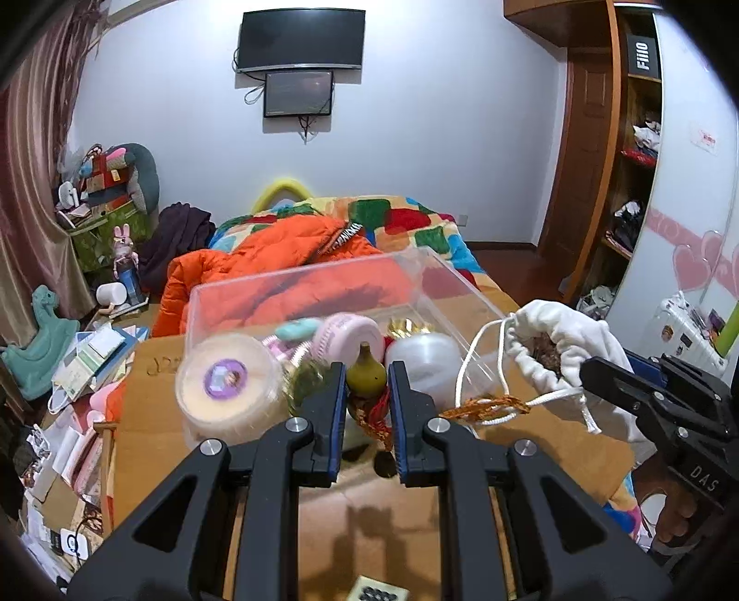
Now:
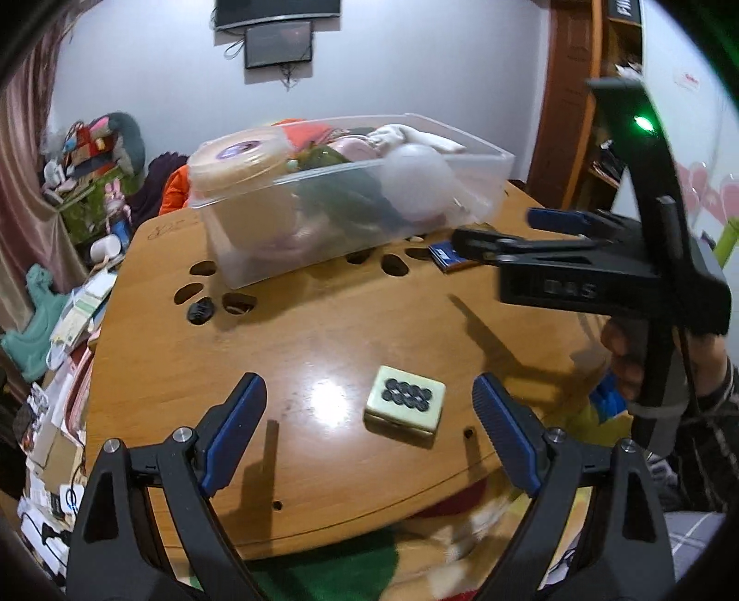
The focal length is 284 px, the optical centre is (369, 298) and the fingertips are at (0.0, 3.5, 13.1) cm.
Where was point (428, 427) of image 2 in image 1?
out of view
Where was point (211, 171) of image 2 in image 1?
[201, 418]
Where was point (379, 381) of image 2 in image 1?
[358, 588]
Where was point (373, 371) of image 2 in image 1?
[353, 579]
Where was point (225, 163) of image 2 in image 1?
[213, 408]
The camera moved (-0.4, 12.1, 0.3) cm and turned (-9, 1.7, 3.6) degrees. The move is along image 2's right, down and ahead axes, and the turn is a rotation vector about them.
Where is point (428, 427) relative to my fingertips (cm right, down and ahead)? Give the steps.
Same point in image 1: out of view, so can't triangulate
Depth ≈ 11.2 cm
Right of the camera ≈ 2.6 cm
Down from the camera ≈ 5.6 cm
From the fingertips = (right, down, depth) − fingertips = (2.6, 5.6, 11.2) − (0.0, 3.5, 13.1) = (2.6, 2.1, -1.9) cm
Between the fingers? maybe
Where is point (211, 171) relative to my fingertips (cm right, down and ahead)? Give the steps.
Same point in image 1: (201, 418)
Lens distortion: too large to triangulate
Depth ≈ 12.5 cm
Right of the camera ≈ -8.5 cm
Down from the camera ≈ -6.9 cm
From the fingertips = (right, down, depth) − fingertips = (-8.5, -6.9, 12.5) − (0.0, 3.5, 13.1) = (-8.5, -10.4, -0.6) cm
Between the fingers? no
